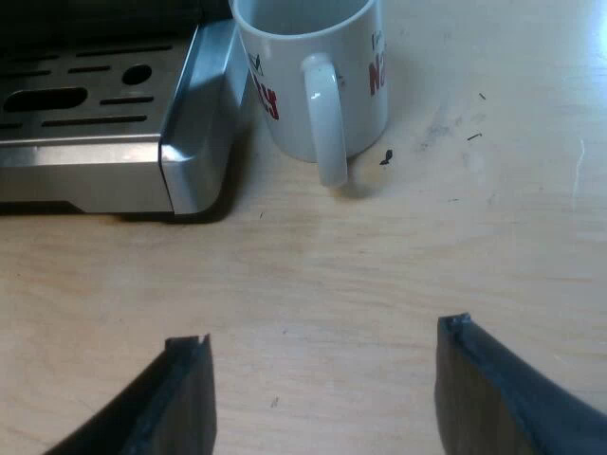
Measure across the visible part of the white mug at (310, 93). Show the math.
Real size ~ 7.8 cm
Opposite edges: (258, 93), (387, 93)
Size in the image = 387 - 258 = 129 px
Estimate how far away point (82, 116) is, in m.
0.339
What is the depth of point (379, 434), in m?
0.265
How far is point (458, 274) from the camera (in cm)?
30.7
